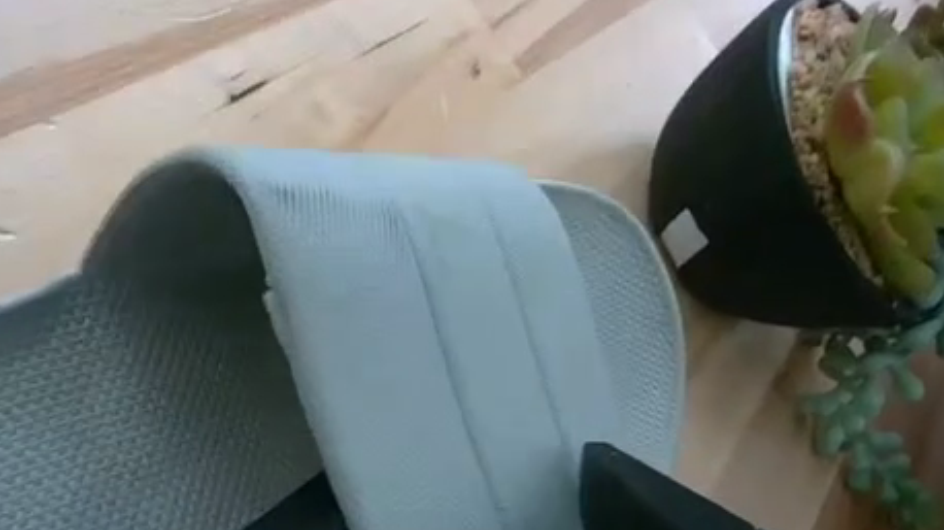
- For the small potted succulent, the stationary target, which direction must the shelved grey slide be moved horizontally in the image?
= right
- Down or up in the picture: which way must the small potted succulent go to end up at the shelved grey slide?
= down
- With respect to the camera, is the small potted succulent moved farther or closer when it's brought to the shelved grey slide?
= closer
